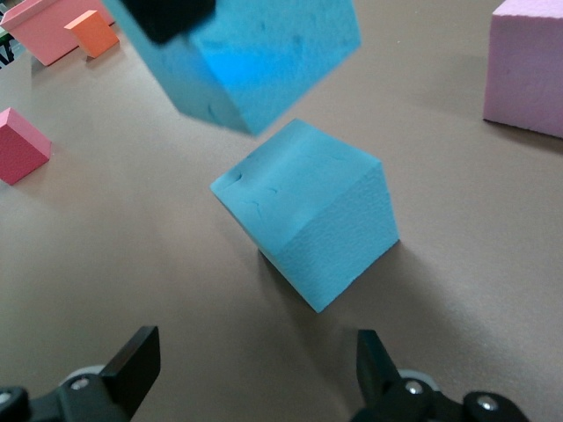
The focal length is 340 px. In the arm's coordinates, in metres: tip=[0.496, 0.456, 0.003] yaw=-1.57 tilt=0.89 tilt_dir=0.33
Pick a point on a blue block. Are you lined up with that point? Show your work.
Blue block: pixel (235, 72)
Spot straight below the gripper: (275, 347)
Error right in the picture ≈ 0.037 m (measured in the arm's xy plane; from this camera angle, the point appears left of the landing spot)
Error up in the picture ≈ 0.043 m
Picture right, in the arm's axes = (cos(yaw), sin(yaw)) = (cos(-1.57), sin(-1.57)) = (0.001, -1.000)
Picture up, in the arm's axes = (-sin(yaw), cos(yaw)) = (1.000, 0.001)
Move = error right × picture right + error up × picture up = 0.037 × (0.001, -1.000) + 0.043 × (1.000, 0.001) = (0.043, -0.037) m
Target = tip + move = (0.496, 0.456) + (0.043, -0.037) = (0.539, 0.419) m
Distance to move = √(0.043² + (-0.037)²) = 0.057 m
Lined up (within 0.02 m)? 0.057 ≥ 0.02, so no
